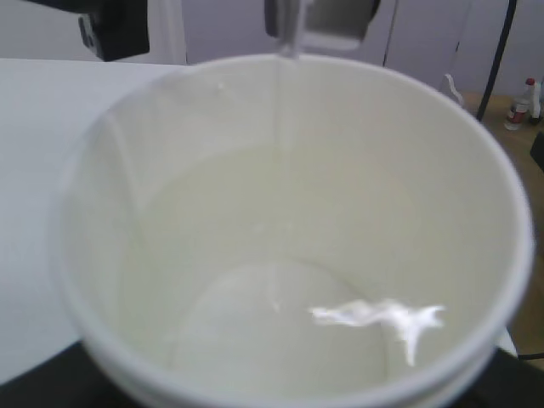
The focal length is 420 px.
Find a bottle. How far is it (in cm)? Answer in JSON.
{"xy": [520, 106], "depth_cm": 147.0}
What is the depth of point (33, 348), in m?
0.229
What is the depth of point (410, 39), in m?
1.333
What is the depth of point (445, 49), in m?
1.356
